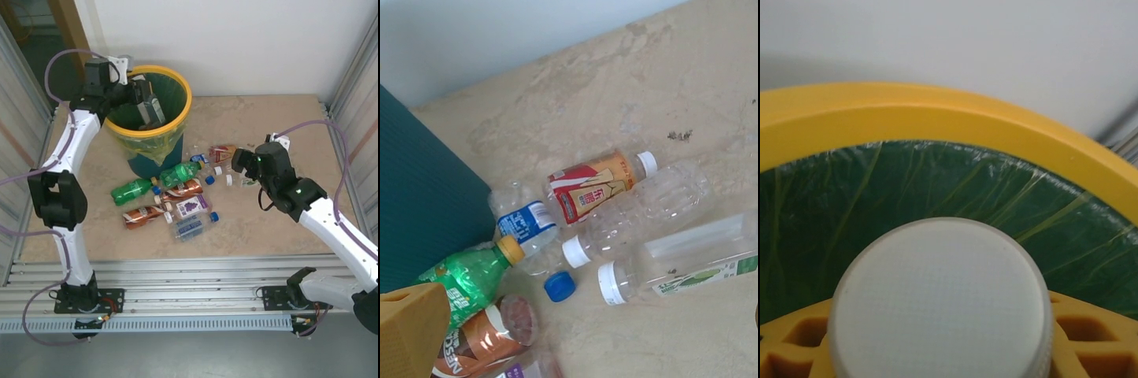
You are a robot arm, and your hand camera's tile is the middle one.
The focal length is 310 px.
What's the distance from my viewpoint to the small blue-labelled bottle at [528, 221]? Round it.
Roughly 36cm from the viewpoint.
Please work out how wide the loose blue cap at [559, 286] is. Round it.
roughly 3cm
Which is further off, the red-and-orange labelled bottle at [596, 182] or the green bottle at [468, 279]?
The red-and-orange labelled bottle is the farther one.
